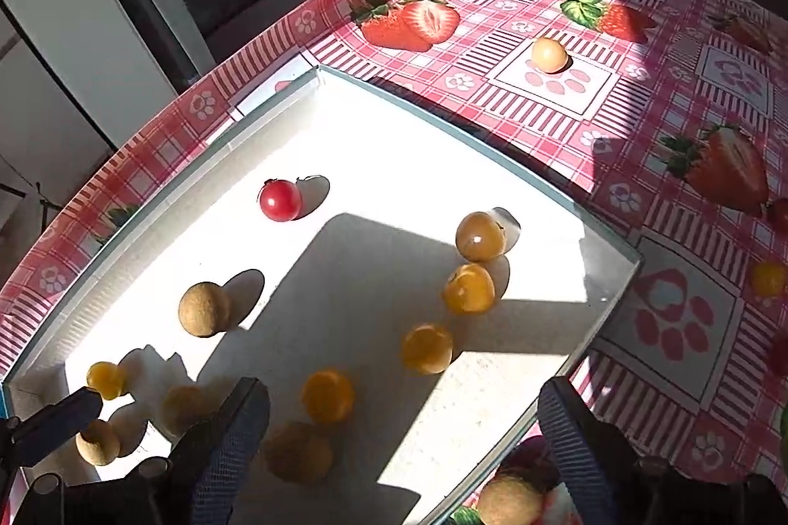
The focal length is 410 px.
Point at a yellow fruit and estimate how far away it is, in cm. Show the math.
Pixel: (328, 396)
Endpoints: (301, 396), (354, 396)
Apparent span = 354 - 301 = 53 px
Actual span: about 2.1 cm
Depth = focal length * actual span / apparent span = 410 * 2.1 / 53 = 16.2 cm
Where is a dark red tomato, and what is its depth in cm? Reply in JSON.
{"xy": [279, 196], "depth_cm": 19.7}
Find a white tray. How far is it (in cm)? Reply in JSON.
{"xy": [354, 272], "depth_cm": 19.2}
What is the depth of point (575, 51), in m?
0.25
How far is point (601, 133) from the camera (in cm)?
21.4
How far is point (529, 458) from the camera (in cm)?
14.8
